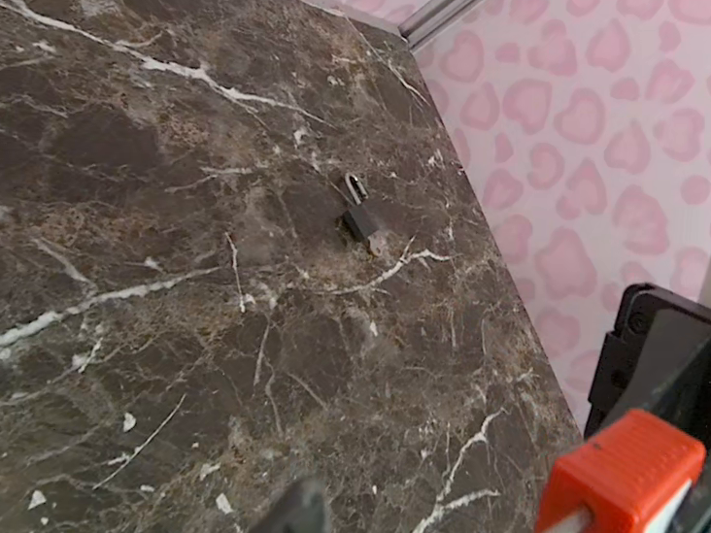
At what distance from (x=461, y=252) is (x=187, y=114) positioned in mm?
335

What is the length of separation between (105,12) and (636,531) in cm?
48.9

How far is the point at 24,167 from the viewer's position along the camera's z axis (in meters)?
0.41

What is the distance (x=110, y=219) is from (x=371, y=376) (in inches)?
8.64

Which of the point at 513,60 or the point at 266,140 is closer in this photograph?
the point at 266,140

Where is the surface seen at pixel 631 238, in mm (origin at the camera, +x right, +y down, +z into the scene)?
(351, -29, 787)

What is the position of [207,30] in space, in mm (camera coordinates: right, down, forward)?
(-120, -188, 573)

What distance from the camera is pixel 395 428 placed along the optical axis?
546mm

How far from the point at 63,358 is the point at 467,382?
358 millimetres

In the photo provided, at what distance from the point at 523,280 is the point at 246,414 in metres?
0.52

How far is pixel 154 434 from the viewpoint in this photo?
40.8 cm

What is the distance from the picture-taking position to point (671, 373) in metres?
0.19

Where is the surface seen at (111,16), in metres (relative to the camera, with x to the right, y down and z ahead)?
(-0.168, -0.170, 0.503)

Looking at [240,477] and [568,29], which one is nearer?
[240,477]

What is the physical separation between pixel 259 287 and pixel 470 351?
250 millimetres

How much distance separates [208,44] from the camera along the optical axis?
56.7cm

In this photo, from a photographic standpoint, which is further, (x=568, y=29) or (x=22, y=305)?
(x=568, y=29)

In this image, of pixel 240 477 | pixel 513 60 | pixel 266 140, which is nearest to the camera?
pixel 240 477

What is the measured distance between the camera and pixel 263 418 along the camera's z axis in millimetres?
462

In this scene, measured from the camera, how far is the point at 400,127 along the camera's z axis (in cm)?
74.8

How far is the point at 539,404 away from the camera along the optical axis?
72.3 centimetres

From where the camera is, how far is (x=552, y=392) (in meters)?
0.76

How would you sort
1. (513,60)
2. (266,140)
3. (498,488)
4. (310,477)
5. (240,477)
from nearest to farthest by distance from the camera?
1. (240,477)
2. (310,477)
3. (266,140)
4. (498,488)
5. (513,60)
